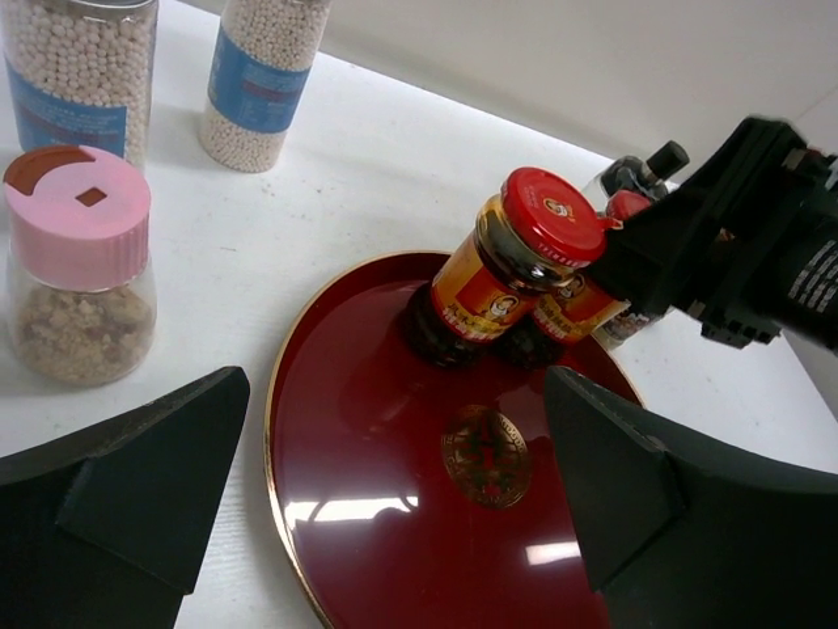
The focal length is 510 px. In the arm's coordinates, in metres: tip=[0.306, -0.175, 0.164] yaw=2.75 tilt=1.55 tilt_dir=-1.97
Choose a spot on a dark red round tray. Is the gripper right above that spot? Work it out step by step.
Dark red round tray: pixel (380, 552)
Where the gripper would land: (275, 504)
Error right in the image ≈ 0.065 m
Error up in the image ≈ -0.008 m
Image right, in the arm's axes = (cos(yaw), sin(yaw)) = (cos(2.75), sin(2.75)) = (-0.924, 0.382)
Image up, in the arm's axes = (-sin(yaw), cos(yaw)) = (-0.382, -0.924)
Move = error right × image right + error up × image up = 0.065 × (-0.924, 0.382) + (-0.008) × (-0.382, -0.924) = (-0.057, 0.032) m
New position = tip + move = (0.306, -0.175) + (-0.057, 0.032) = (0.249, -0.143) m
Distance to move = √((-0.057)² + 0.032²) = 0.065 m
Lined up (within 0.02 m)? 0.065 ≥ 0.02, so no
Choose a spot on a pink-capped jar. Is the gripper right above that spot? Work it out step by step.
Pink-capped jar: pixel (79, 269)
Where the gripper would land: (275, 504)
Error right in the image ≈ -0.102 m
Error up in the image ≈ 0.052 m
Image right, in the arm's axes = (cos(yaw), sin(yaw)) = (cos(2.75), sin(2.75)) = (-0.924, 0.382)
Image up, in the arm's axes = (-sin(yaw), cos(yaw)) = (-0.382, -0.924)
Move = error right × image right + error up × image up = -0.102 × (-0.924, 0.382) + 0.052 × (-0.382, -0.924) = (0.074, -0.087) m
New position = tip + move = (0.306, -0.175) + (0.074, -0.087) = (0.380, -0.262) m
Distance to move = √(0.074² + (-0.087)²) = 0.114 m
Lined up (within 0.02 m)? 0.114 ≥ 0.02, so no
